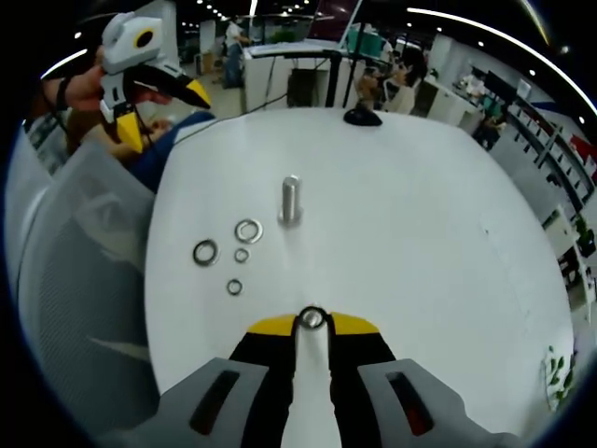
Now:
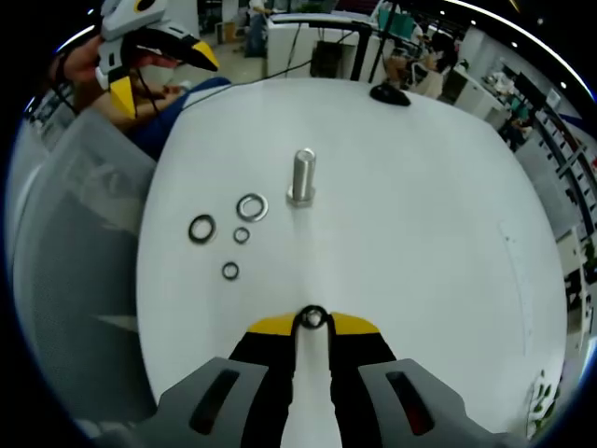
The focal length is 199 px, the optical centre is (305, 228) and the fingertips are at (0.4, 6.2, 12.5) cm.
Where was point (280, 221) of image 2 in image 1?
[274, 241]
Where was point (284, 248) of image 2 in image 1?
[281, 263]
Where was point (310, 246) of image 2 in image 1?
[303, 259]
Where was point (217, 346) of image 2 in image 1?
[221, 351]
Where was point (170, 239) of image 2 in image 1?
[175, 263]
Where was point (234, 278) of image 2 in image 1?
[238, 293]
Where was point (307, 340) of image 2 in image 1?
[307, 340]
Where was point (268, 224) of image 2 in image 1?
[264, 244]
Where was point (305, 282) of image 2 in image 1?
[303, 292]
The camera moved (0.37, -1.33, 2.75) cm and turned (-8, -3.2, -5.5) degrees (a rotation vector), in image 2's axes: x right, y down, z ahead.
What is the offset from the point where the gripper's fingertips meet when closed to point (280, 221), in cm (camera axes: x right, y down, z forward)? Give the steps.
Same point in image 1: (274, 241)
Lens distortion: small
Corrected for the turn = (274, 241) rotated by (8, 3.2, 5.5) degrees = (285, 211)
Disparity in y = 211 − 221 = -10 px
Pixels from centre = 211 − 228 = -17 px
Depth = (focal length × move down − pixels from centre × move ahead) ÷ disparity = (199 × (-1.33) − (-17) × 2.75) ÷ (-10) = (-264.67 − (-46.75)) ÷ (-10) = -217.92 ÷ (-10) = 21.8 cm
Right of the camera = (x − centre x) × depth ÷ focal length = (280 − 305) × 21.8 ÷ 199 = -2.7 cm
Down from the camera = (y − centre y) × depth ÷ focal length = (221 − 228) × 21.8 ÷ 199 = -0.8 cm
From the fingertips = (right, down, depth) − fingertips = (-2.7, -0.8, 21.8) − (0.4, 6.2, 12.5) = (-3.1, -7.0, 9.3) cm
Between the fingers? no
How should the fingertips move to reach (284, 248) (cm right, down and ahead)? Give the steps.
Same point in image 1: (281, 263)
Lens distortion: small
Corrected for the turn = (281, 263) rotated by (8, 3.2, 5.5) degrees = (291, 233)
Disparity in y = 233 − 248 = -15 px
Pixels from centre = 233 − 228 = 5 px
Depth = (focal length × move down − pixels from centre × move ahead) ÷ disparity = (199 × (-1.33) − 5 × 2.75) ÷ (-15) = (-264.67 − 13.75) ÷ (-15) = -278.42 ÷ (-15) = 18.6 cm
Right of the camera = (x − centre x) × depth ÷ focal length = (284 − 305) × 18.6 ÷ 199 = -2.0 cm
Down from the camera = (y − centre y) × depth ÷ focal length = (248 − 228) × 18.6 ÷ 199 = 1.9 cm
From the fingertips = (right, down, depth) − fingertips = (-2.0, 1.9, 18.6) − (0.4, 6.2, 12.5) = (-2.4, -4.3, 6.1) cm
Between the fingers? no
